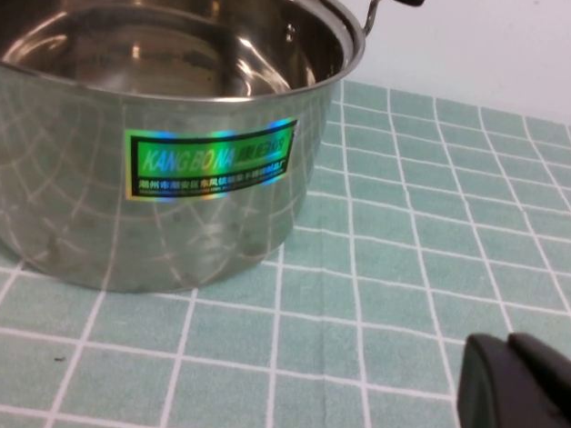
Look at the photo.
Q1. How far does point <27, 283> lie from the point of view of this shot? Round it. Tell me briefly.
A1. Roughly 30 cm from the viewpoint.

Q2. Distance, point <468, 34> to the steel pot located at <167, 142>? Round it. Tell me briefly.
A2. About 43 cm apart.

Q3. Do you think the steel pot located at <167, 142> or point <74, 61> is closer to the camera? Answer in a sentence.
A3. The steel pot located at <167, 142> is closer.

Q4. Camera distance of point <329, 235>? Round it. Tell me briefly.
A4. Close to 39 cm.

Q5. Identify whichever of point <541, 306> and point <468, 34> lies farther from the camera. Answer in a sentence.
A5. Point <468, 34> is further.

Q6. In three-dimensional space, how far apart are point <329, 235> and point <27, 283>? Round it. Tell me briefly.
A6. Around 19 cm, point to point.

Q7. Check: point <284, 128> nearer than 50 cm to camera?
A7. yes

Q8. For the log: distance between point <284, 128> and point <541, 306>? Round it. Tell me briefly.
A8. Looks like 23 cm.

